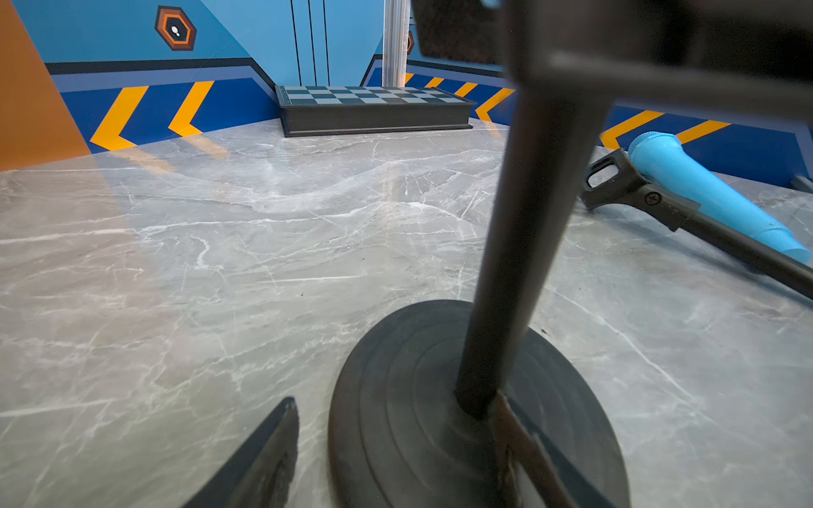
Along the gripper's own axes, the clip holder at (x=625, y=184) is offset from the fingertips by 0.201m right, 0.022m up and 0.186m forward.
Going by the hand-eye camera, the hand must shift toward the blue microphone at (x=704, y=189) up.
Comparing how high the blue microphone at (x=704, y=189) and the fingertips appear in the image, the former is higher.
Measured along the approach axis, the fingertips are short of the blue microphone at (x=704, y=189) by 0.208m.
